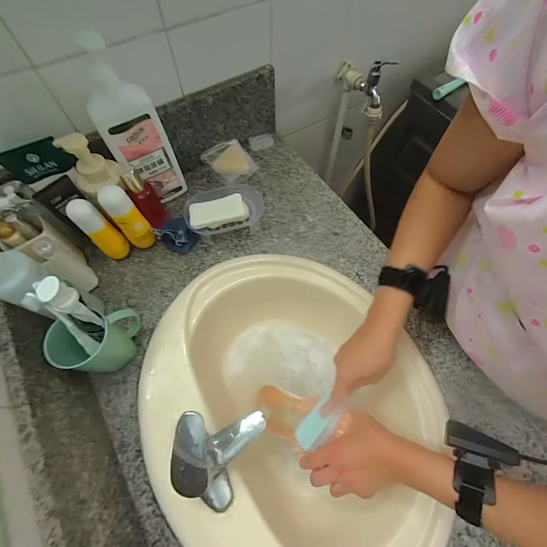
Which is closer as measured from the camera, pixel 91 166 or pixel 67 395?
pixel 67 395

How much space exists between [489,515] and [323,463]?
18.6 centimetres

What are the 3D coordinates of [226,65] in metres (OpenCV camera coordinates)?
(-0.099, -0.446, 0.604)

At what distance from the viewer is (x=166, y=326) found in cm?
50.0

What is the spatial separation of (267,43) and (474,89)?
545 millimetres

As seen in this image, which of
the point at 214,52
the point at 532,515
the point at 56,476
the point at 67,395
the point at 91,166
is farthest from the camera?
the point at 214,52

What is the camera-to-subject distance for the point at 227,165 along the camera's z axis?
0.633m

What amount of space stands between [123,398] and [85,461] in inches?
4.23

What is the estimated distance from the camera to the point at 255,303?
55.4cm

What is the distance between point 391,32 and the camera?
0.762 meters

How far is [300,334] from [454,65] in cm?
48.5

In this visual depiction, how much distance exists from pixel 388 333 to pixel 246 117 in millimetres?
542

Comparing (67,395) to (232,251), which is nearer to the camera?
(67,395)

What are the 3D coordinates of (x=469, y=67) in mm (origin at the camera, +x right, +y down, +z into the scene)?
(154, -162, 222)

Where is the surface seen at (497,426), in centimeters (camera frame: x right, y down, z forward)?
(34.8, 23.8, 43.9)

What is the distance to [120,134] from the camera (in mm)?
460

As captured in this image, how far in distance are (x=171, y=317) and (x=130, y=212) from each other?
0.642ft

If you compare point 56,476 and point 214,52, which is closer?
point 56,476

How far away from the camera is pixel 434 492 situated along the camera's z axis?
320 millimetres

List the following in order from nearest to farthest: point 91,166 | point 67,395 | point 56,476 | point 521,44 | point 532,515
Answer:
point 521,44
point 532,515
point 56,476
point 67,395
point 91,166

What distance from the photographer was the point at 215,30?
49.6 cm

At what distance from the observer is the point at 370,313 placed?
0.393 meters

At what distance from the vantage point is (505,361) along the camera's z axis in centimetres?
35.7
